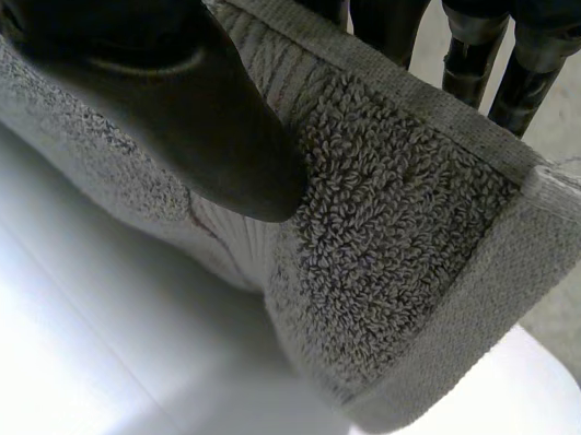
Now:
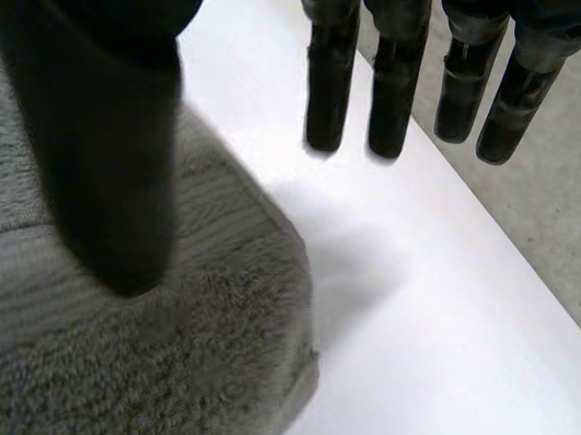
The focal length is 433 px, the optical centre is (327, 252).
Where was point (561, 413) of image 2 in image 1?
[495, 375]
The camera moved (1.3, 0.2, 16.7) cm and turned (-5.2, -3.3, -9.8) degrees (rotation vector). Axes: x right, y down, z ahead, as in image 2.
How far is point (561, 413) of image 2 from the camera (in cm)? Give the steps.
In image 1: (495, 375)
Lens distortion: small
With the camera's turn undone = (495, 375) rotated by (5.2, 3.3, 9.8) degrees = (499, 365)
Parallax in x = 499 - 561 = -62 px
Pixels from centre = 499 - 327 = 172 px
Depth = (focal length * move right - pixels from centre * move ahead) / parallax = (433 * 1.3 - 172 * 16.7) / (-62) = (562.9 - 2872.4) / (-62) = -2309.5 / (-62) = 37.2 cm
